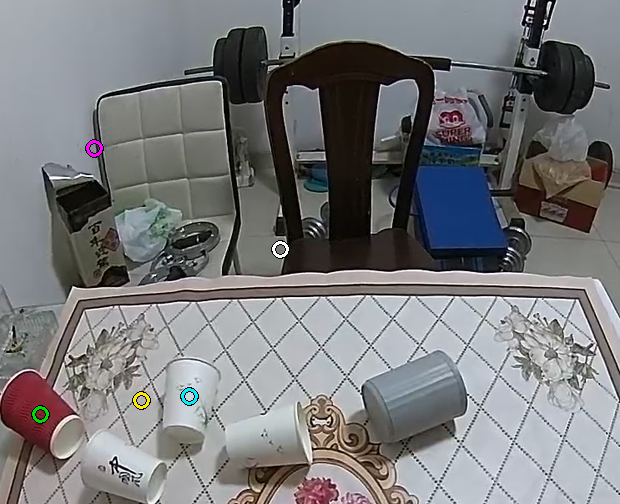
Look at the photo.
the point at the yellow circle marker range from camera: 66.0 cm
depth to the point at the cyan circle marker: 58.9 cm
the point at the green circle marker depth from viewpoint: 57.1 cm
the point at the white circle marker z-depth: 209.6 cm
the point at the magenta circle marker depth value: 146.0 cm
